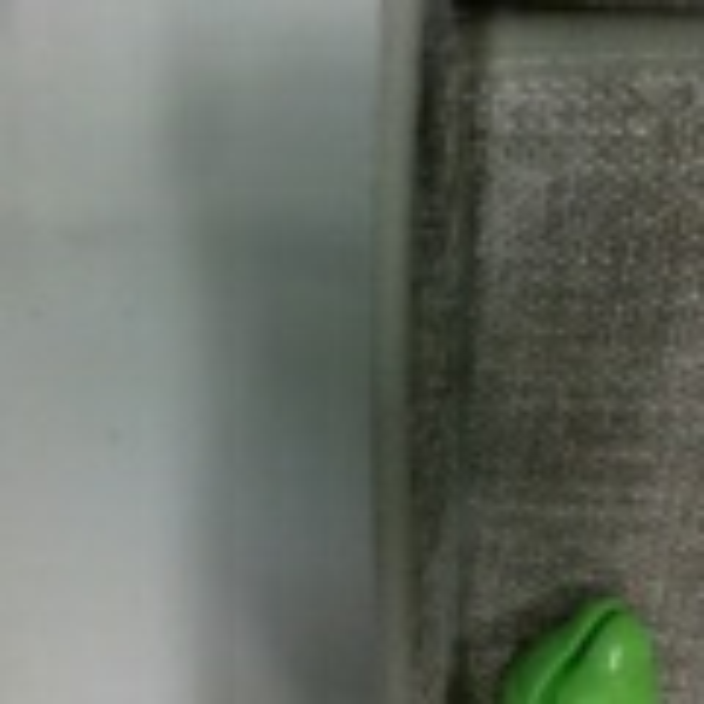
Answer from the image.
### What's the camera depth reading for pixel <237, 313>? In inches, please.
Roughly 9.6 inches

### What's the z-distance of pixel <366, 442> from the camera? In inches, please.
Roughly 10.2 inches

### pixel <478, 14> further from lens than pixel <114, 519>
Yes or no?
No

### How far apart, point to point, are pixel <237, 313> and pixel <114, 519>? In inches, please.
Roughly 2.9 inches

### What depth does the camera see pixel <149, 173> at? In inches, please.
Roughly 9.1 inches

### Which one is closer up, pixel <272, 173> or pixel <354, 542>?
Pixel <272, 173>

